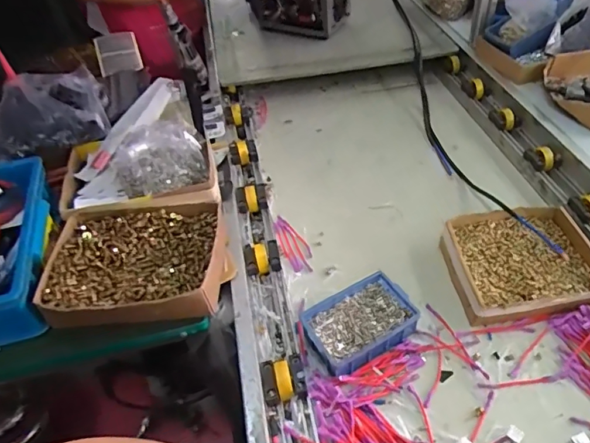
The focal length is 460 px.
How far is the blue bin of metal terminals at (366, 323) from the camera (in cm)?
65.7
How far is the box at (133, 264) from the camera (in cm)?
63.6
